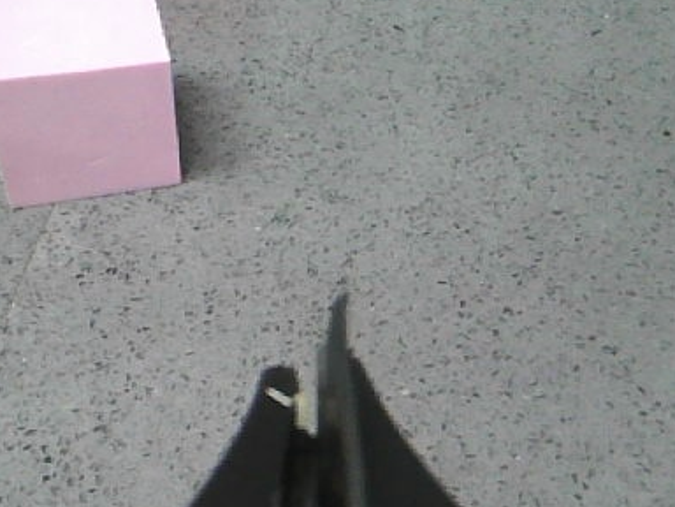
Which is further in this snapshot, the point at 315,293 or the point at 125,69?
the point at 315,293

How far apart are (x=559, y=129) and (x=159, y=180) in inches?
6.61

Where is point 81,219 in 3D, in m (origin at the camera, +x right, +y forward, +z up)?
(-0.093, 0.312, 0.012)

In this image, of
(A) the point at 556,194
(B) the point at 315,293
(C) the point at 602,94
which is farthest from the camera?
(C) the point at 602,94

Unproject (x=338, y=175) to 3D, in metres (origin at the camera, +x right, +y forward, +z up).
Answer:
(0.000, 0.337, 0.031)

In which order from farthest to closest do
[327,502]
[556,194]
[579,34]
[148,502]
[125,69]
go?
1. [579,34]
2. [556,194]
3. [125,69]
4. [148,502]
5. [327,502]

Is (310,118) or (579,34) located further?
(579,34)

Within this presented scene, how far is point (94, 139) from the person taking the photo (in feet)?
0.97

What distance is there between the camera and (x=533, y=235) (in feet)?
1.07

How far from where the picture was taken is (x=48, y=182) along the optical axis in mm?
307

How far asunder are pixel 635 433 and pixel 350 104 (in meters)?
0.17

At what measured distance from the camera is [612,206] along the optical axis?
0.34 m

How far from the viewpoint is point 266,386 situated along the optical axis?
0.347ft

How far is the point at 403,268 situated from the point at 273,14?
0.16 m

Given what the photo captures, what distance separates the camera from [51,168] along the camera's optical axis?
0.990 feet

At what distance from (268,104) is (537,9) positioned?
152 millimetres

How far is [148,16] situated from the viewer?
296 millimetres

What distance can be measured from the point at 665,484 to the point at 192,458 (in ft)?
0.45

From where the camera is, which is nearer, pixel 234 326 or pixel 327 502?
pixel 327 502

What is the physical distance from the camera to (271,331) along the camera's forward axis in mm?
287

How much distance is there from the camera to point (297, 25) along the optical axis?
400 mm

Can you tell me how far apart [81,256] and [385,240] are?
10.9cm

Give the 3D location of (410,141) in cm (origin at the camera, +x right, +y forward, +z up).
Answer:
(3.0, 35.3, 4.6)
